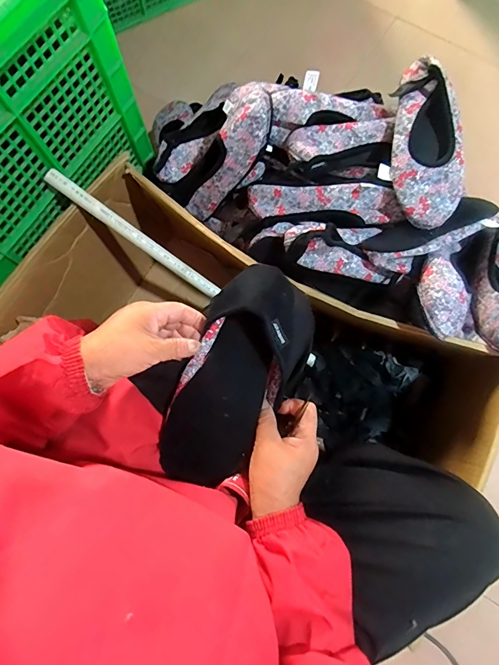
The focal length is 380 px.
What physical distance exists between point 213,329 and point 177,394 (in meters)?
0.081

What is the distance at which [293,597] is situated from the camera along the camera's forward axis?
0.316 metres

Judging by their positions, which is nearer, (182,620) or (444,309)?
(182,620)

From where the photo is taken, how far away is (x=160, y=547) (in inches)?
9.75

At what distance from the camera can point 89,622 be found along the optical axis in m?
0.192

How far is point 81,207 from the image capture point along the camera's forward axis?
0.630 m

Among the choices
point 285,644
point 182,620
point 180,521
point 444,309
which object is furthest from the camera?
point 444,309

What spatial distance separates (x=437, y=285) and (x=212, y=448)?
385 mm

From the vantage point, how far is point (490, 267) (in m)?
0.602

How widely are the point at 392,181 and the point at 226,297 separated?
364 mm

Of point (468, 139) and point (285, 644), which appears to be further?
point (468, 139)

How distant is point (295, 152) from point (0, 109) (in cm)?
41.1

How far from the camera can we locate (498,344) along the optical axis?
0.553m

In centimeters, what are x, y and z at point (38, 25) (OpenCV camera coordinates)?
(-25.7, -37.4, 46.0)

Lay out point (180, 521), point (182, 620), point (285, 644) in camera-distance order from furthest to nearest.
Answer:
point (285, 644) → point (180, 521) → point (182, 620)

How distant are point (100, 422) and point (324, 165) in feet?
1.659

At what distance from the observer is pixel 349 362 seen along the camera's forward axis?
2.544 feet

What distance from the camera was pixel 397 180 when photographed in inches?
22.26

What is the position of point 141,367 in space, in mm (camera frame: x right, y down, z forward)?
(-105, 34, 368)

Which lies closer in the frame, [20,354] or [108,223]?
[20,354]

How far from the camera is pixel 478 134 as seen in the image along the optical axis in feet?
3.435

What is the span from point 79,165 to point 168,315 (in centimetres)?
42.5

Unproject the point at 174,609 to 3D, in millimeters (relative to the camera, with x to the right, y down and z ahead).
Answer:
(-44, 164, 223)
